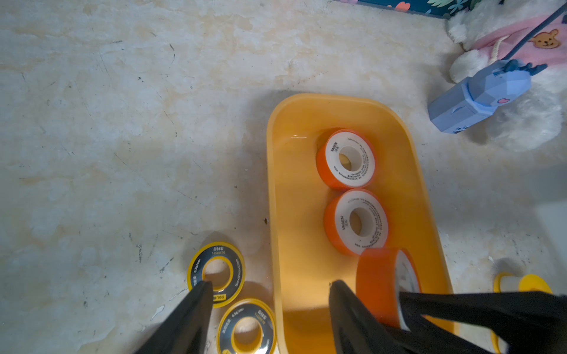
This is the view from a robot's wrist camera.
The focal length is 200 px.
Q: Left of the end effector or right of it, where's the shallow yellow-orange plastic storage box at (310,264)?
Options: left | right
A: right
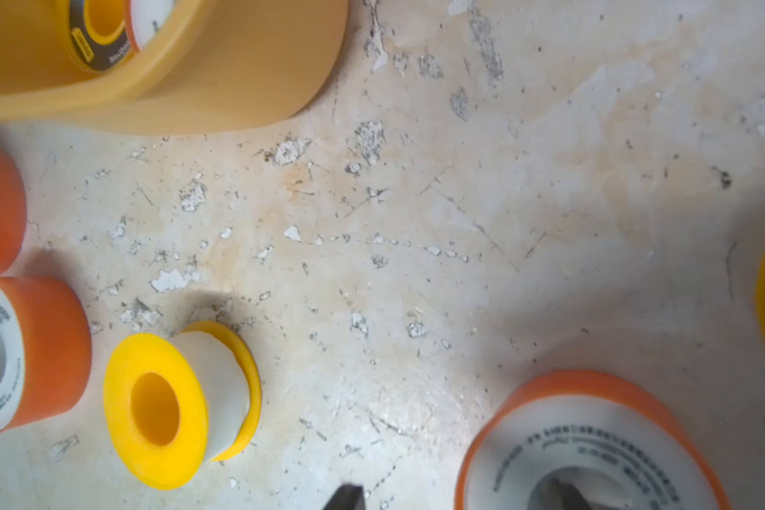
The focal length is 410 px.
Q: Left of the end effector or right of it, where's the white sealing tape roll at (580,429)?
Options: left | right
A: right
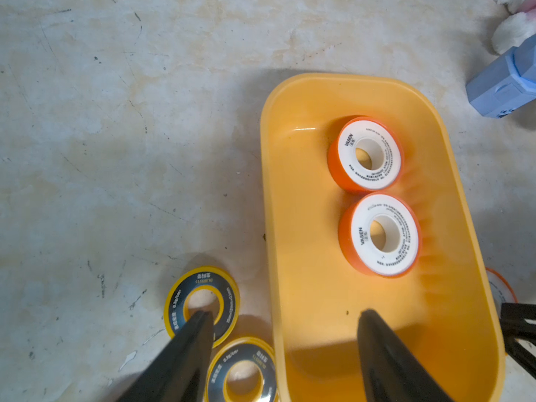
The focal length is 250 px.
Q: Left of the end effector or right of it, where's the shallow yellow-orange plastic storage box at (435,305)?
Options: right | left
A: right
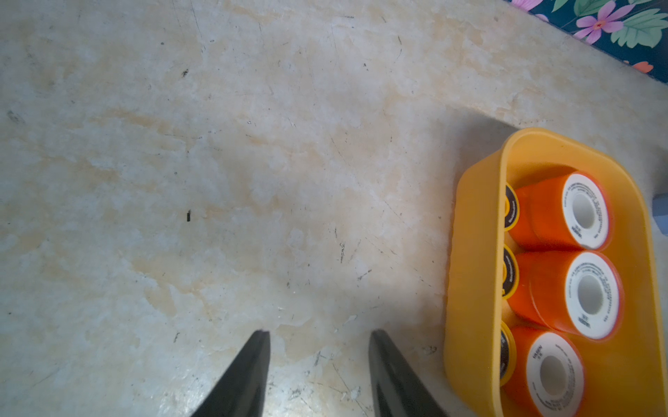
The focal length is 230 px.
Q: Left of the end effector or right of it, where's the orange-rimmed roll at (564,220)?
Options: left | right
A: right
